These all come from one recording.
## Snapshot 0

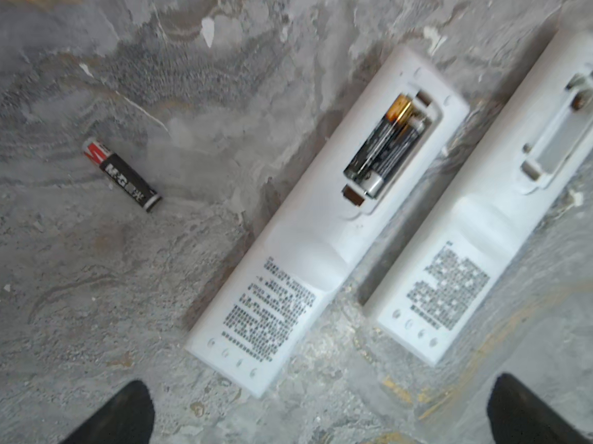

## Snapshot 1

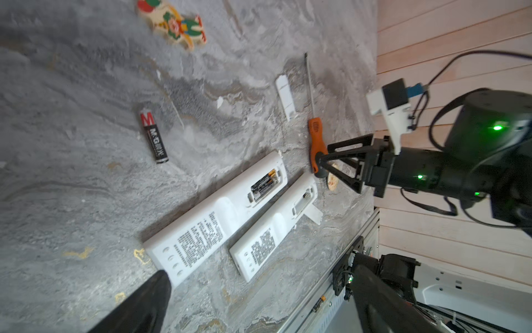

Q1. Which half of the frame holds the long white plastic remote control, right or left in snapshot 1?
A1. left

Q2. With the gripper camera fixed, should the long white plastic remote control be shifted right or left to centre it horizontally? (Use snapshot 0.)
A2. left

